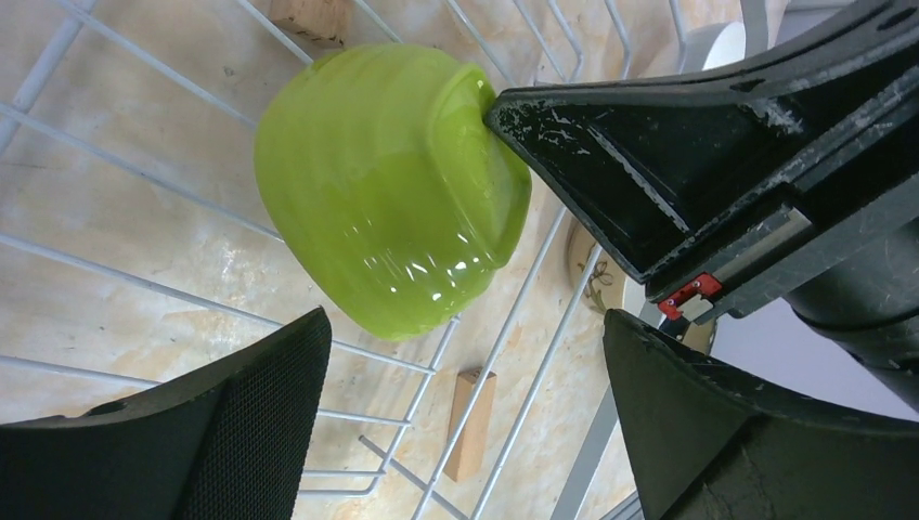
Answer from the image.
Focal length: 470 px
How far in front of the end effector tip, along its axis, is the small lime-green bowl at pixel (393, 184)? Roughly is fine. approx. 2 cm
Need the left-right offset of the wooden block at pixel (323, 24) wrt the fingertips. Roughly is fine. left 5 cm
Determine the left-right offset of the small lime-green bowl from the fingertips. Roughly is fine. left 2 cm
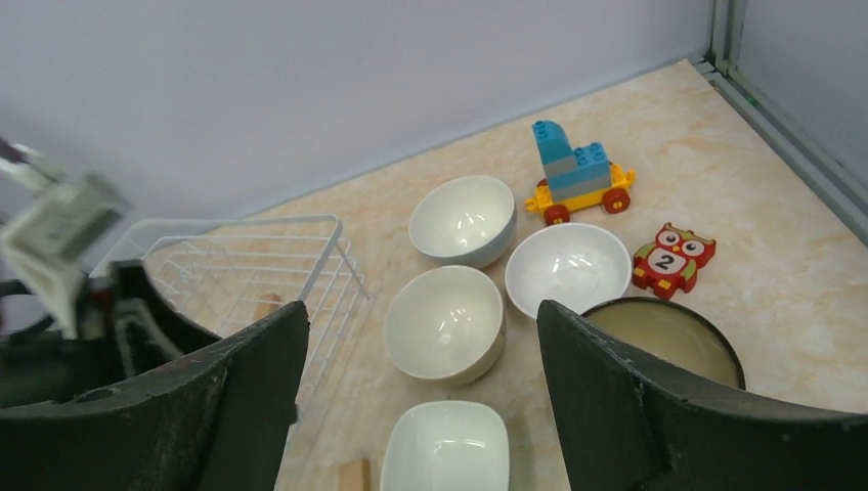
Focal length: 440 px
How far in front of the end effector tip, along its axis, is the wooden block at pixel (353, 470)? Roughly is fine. approx. 2 cm
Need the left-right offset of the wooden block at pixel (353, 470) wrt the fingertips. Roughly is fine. left 7 cm
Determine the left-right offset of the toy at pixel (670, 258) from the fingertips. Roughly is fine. right 22 cm
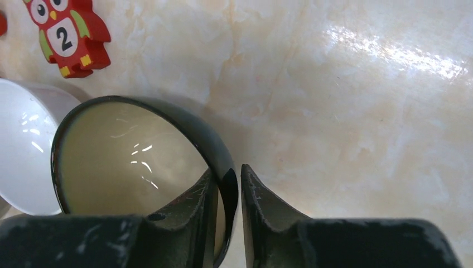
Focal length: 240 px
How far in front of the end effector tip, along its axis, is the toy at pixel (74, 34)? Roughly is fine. approx. 9 cm
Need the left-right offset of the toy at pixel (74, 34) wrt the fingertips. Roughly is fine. left 12 cm
